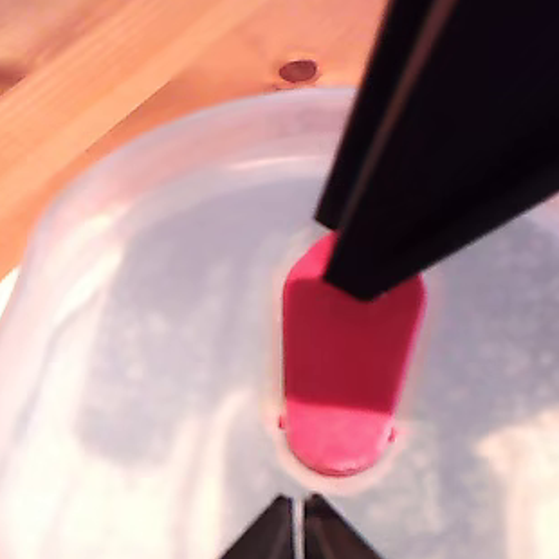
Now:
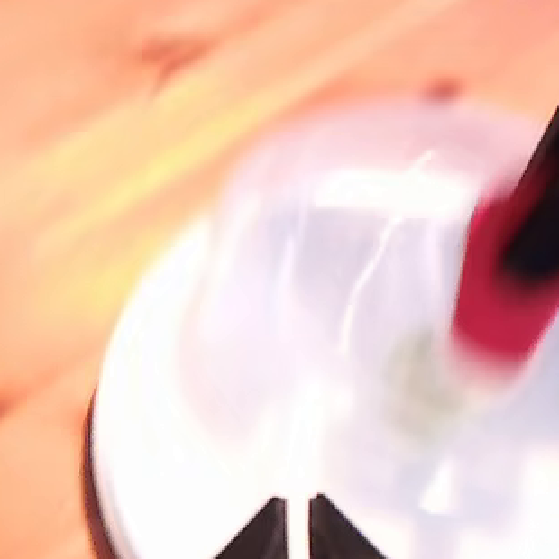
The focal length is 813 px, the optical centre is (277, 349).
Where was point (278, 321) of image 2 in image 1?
[129, 375]
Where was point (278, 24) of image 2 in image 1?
[97, 35]
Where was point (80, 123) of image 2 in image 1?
out of view
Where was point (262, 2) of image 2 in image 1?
[75, 15]
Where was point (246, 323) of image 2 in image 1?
[86, 386]
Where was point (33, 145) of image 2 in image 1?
out of view
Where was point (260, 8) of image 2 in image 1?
[74, 21]
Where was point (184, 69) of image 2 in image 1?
out of view
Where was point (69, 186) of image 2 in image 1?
out of view
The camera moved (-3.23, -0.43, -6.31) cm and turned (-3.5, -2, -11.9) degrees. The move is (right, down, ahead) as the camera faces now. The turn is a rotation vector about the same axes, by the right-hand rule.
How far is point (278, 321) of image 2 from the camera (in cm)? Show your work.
Match in image 1: (129, 375)
Lens distortion: small
Without the rotation = (129, 375) rotated by (3.5, 2, 11.9) degrees = (161, 298)
Shift in x = 161 - 278 = -117 px
Pixels from centre = 161 - 277 = -116 px
Depth = (focal length · move right - pixels from centre · move ahead) / shift = (813 · (-3.23) - (-116) · (-6.31)) / (-117) = (-2625.99 - 731.96) / (-117) = -3357.95 / (-117) = 28.7 cm
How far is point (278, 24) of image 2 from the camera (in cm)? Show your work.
Match in image 1: (97, 35)
Lens distortion: small
Without the rotation = (97, 35) rotated by (3.5, 2, 11.9) degrees = (197, -50)
Shift in x = 197 - 278 = -81 px
Pixels from centre = 197 - 277 = -80 px
Depth = (focal length · move right - pixels from centre · move ahead) / shift = (813 · (-3.23) - (-80) · (-6.31)) / (-81) = (-2625.99 - 504.8) / (-81) = -3130.79 / (-81) = 38.7 cm
